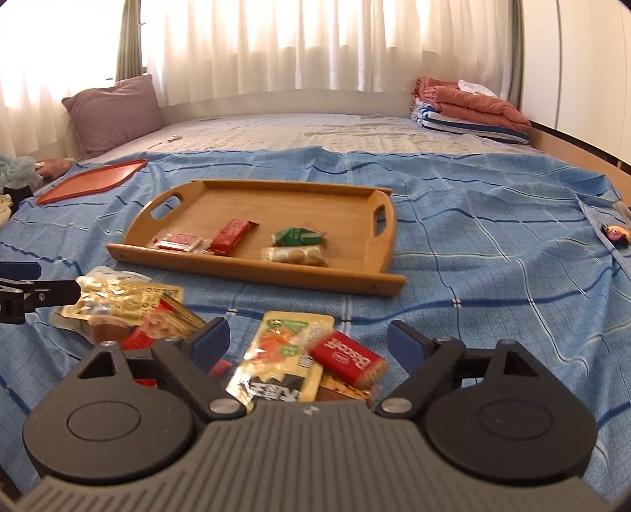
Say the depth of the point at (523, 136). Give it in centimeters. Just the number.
105.5

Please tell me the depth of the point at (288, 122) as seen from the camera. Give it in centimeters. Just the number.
127.8

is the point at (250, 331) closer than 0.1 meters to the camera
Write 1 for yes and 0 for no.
0

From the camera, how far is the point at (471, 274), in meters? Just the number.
0.296

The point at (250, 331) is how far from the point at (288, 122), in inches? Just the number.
48.2

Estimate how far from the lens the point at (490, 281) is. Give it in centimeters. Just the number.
27.0

